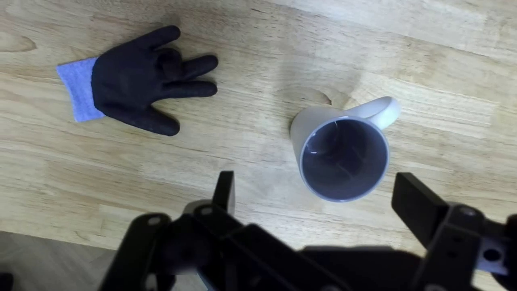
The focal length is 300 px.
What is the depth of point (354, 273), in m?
0.09
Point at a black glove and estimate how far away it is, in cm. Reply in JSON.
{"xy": [125, 83], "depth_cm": 35.7}
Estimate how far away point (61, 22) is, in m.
0.35
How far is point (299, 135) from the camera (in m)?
0.30
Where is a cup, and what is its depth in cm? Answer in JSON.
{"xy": [343, 159], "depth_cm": 34.8}
